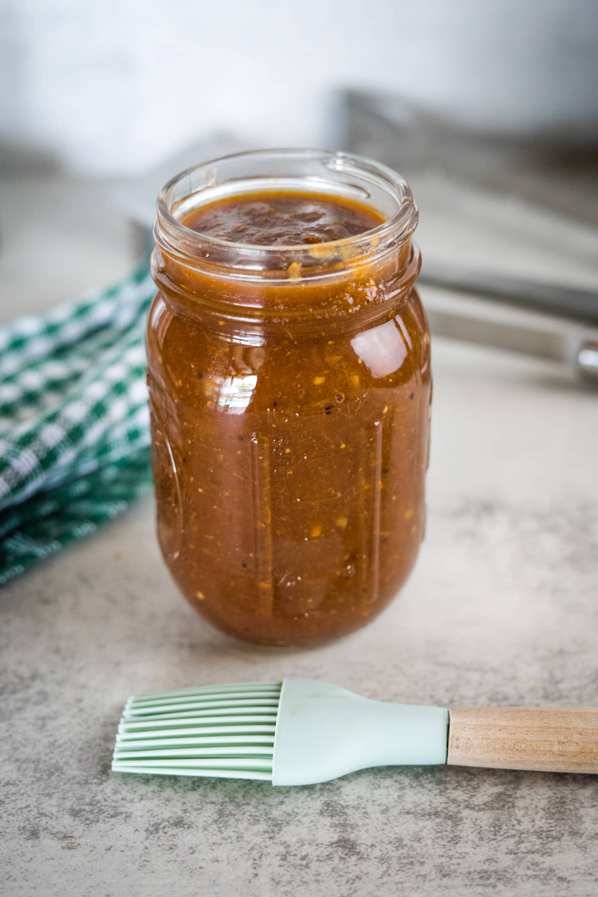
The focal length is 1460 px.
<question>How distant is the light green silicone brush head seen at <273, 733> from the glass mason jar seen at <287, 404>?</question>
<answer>Somewhere around 3.4 inches.</answer>
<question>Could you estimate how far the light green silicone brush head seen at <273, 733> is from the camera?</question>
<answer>Estimated at 15.3 inches.</answer>
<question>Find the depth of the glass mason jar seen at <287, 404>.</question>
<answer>15.0 inches from the camera.</answer>
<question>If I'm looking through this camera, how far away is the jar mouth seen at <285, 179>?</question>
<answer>Close to 16.7 inches.</answer>
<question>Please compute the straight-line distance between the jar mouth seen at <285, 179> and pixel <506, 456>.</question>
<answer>roughly 6.0 inches</answer>
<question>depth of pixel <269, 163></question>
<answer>Its depth is about 16.8 inches.</answer>
